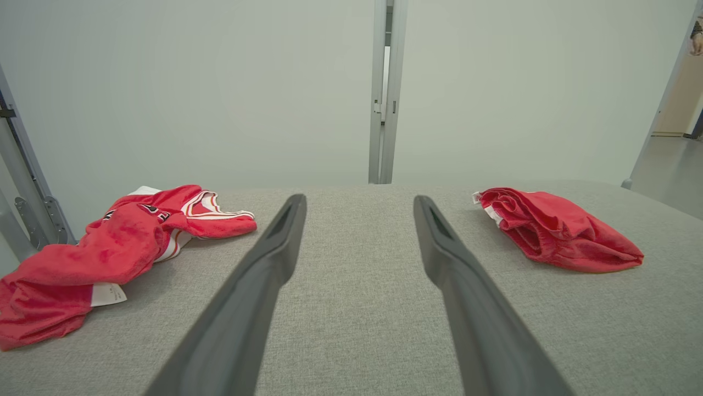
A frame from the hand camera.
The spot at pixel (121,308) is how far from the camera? Looks like 254 millimetres.
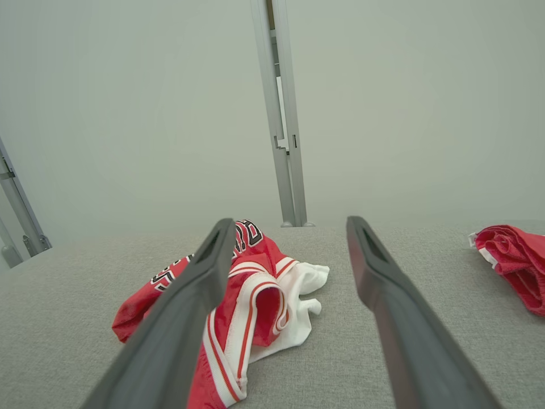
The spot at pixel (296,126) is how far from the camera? Looks like 739 millimetres.
